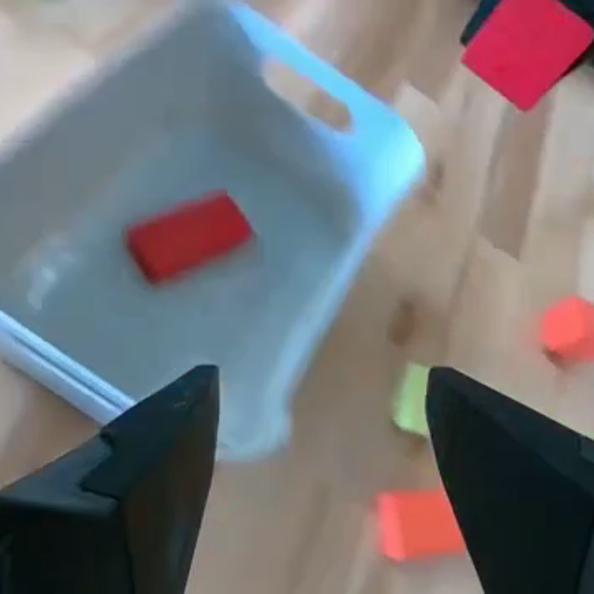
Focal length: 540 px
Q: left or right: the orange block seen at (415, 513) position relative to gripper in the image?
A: right
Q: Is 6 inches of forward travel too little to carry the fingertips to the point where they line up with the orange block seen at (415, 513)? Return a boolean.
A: false
